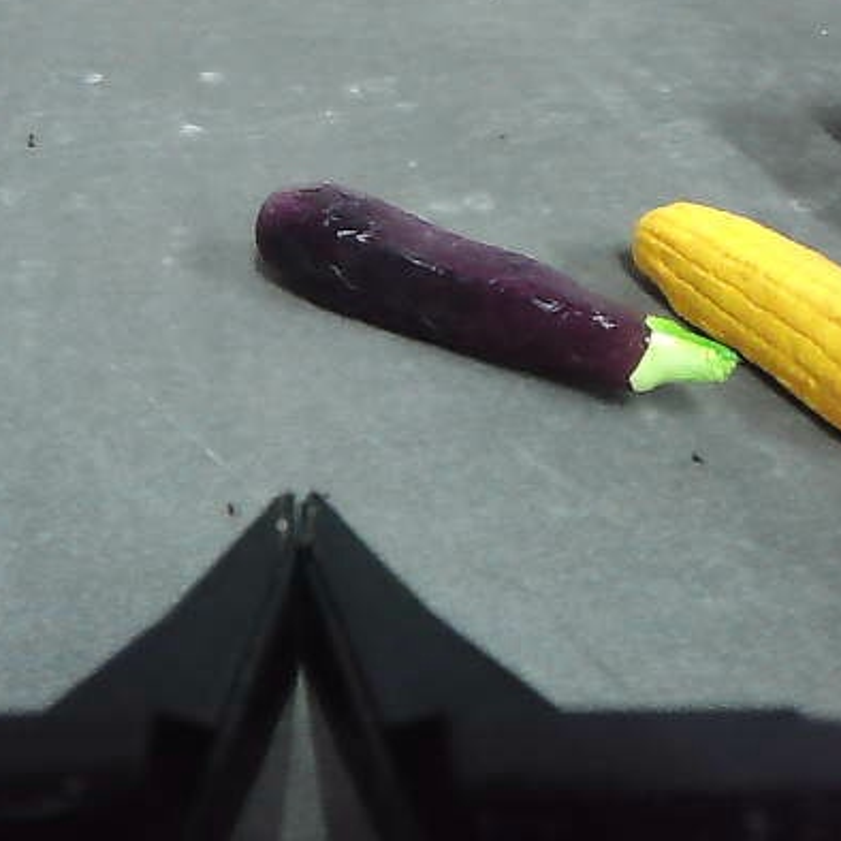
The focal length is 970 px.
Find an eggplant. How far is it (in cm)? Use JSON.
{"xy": [455, 287], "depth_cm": 32.8}
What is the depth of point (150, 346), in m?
0.335
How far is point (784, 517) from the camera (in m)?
0.283
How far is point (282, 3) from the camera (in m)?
0.655
